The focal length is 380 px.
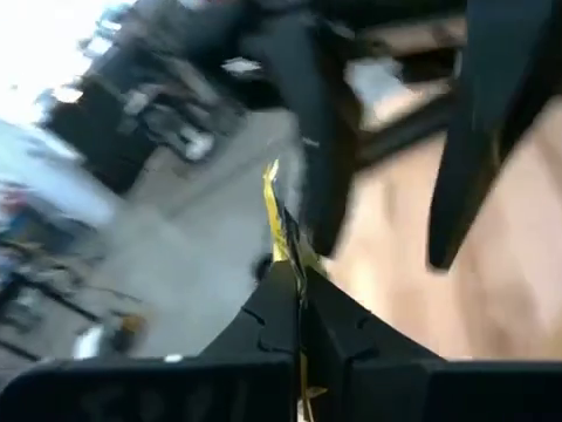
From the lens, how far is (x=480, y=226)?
15.26 inches

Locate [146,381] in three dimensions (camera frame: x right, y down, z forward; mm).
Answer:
(-13, 16, 35)

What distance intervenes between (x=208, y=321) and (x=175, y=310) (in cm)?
51.7

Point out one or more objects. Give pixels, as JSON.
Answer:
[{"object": "sachet", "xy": [285, 239]}]

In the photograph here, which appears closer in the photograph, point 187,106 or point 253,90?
point 253,90

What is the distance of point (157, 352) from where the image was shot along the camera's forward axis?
2517 millimetres

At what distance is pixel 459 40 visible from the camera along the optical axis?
13.1 cm

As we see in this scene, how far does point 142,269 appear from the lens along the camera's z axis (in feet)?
12.177

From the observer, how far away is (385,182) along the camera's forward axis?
534 millimetres

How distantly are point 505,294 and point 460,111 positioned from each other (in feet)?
0.929

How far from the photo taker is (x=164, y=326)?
8.793ft

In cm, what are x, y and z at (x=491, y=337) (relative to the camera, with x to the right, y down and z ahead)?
(17.1, 10.3, 31.4)

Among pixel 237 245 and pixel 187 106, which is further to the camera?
pixel 187 106

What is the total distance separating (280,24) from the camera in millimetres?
139

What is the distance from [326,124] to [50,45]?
205.25 inches

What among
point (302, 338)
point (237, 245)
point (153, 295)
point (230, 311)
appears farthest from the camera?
point (153, 295)

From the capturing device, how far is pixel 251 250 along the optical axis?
2.506 metres

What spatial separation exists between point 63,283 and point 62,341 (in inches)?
33.39
